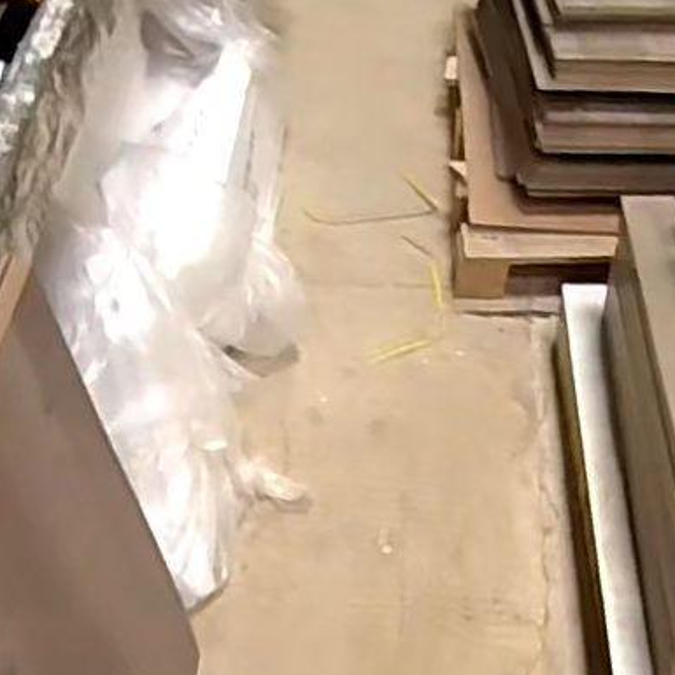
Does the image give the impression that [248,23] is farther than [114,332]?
Yes

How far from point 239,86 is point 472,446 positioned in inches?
43.27

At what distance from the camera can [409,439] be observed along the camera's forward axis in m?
1.99

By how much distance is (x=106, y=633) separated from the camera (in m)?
1.19

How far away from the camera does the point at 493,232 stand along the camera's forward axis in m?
2.24

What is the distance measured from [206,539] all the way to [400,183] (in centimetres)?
131.3

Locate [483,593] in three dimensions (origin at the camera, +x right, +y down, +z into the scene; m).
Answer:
(0.249, 0.437, 1.658)

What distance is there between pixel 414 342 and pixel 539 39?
67.9 centimetres

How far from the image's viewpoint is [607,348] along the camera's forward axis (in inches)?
72.45

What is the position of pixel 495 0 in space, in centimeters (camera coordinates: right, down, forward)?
(42.2, -89.4, 276.4)

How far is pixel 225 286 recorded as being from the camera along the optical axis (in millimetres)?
1941

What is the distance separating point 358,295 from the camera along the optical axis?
2.34 metres

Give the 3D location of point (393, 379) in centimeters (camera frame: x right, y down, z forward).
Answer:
(11.9, 9.1, 210.9)

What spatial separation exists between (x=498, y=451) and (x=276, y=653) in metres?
0.62

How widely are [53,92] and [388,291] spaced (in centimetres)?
125.4

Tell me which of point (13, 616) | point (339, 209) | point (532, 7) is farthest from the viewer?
point (339, 209)

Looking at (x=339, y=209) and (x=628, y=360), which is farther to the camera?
(x=339, y=209)

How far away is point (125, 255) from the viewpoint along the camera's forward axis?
1637 mm

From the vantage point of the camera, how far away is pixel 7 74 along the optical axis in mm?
1182

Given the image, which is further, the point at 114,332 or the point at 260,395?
the point at 260,395

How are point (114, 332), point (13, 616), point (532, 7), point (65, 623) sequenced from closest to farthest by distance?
point (13, 616), point (65, 623), point (114, 332), point (532, 7)

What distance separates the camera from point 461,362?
7.029ft

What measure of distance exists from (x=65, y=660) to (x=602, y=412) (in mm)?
1058
